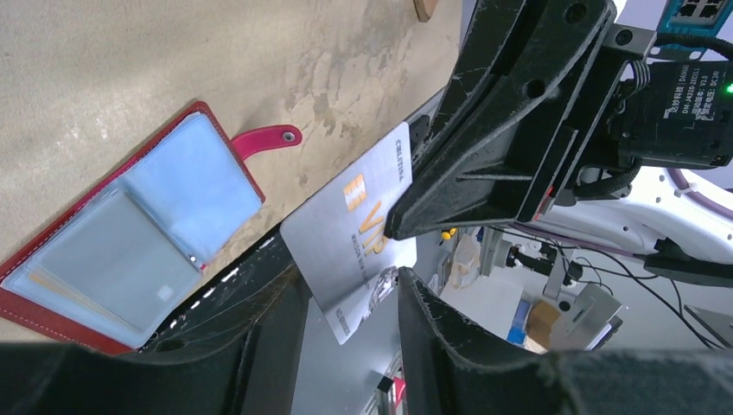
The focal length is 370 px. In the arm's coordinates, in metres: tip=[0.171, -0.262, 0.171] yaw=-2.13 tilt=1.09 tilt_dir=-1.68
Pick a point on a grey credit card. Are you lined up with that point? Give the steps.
Grey credit card: at (332, 231)
Spot straight below the gripper: (352, 271)
Error right in the picture ≈ -0.021 m
Error up in the picture ≈ 0.030 m
Picture right, in the arm's axes = (cos(yaw), sin(yaw)) = (cos(-2.13), sin(-2.13)) = (-0.531, -0.848)
Picture up, in the arm's axes = (-sin(yaw), cos(yaw)) = (0.848, -0.531)
Move = error right × picture right + error up × picture up = -0.021 × (-0.531, -0.848) + 0.030 × (0.848, -0.531) = (0.037, 0.002) m
Goal = tip + move = (0.171, -0.262) + (0.037, 0.002) = (0.208, -0.260) m
Length of the move = √(0.037² + 0.002²) = 0.037 m
Lined up (within 0.02 m)? 0.037 ≥ 0.02, so no
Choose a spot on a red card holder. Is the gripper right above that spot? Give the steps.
Red card holder: at (273, 137)
Spot straight below the gripper: (352, 271)
Error right in the picture ≈ 0.108 m, after correcting for the viewing angle (in raw pixels, the point is left of the landing spot)
Error up in the picture ≈ 0.010 m
Picture right, in the arm's axes = (cos(yaw), sin(yaw)) = (cos(-2.13), sin(-2.13)) = (-0.531, -0.848)
Picture up, in the arm's axes = (-sin(yaw), cos(yaw)) = (0.848, -0.531)
Move = error right × picture right + error up × picture up = 0.108 × (-0.531, -0.848) + 0.010 × (0.848, -0.531) = (-0.049, -0.097) m
Goal = tip + move = (0.171, -0.262) + (-0.049, -0.097) = (0.122, -0.359) m
Length of the move = √((-0.049)² + (-0.097)²) = 0.109 m
Lined up (within 0.02 m)? 0.109 ≥ 0.02, so no
